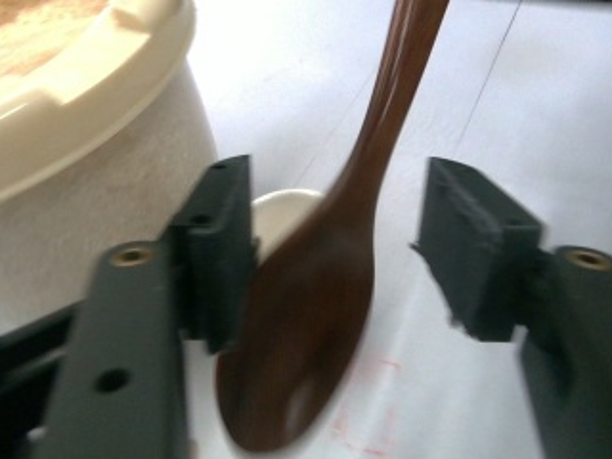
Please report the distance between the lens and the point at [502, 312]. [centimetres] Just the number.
8.8
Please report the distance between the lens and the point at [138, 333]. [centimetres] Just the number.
6.1
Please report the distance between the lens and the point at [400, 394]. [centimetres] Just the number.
20.6
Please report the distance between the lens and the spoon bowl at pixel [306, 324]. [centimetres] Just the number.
12.0
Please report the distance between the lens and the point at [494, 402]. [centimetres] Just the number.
19.9
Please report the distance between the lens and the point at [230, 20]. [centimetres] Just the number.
45.2
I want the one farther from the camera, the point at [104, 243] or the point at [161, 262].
point at [104, 243]
